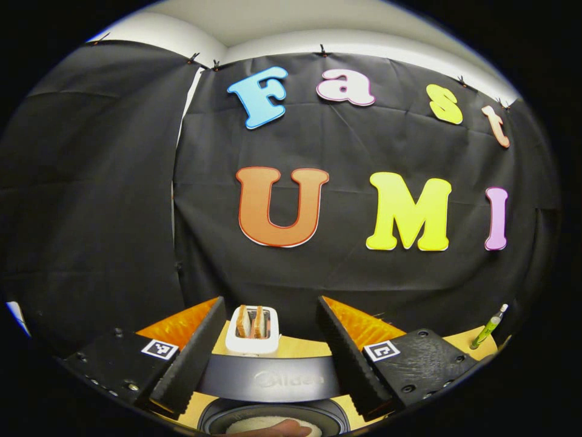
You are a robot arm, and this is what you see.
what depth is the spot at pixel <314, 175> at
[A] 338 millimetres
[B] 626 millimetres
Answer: B
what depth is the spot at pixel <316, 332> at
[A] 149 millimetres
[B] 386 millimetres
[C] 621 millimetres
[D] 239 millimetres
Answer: C
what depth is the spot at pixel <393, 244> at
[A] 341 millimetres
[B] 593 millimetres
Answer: B
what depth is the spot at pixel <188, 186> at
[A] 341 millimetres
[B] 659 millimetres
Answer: B
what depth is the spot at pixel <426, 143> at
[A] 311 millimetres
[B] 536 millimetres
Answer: B
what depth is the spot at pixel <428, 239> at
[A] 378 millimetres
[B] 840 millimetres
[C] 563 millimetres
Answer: C
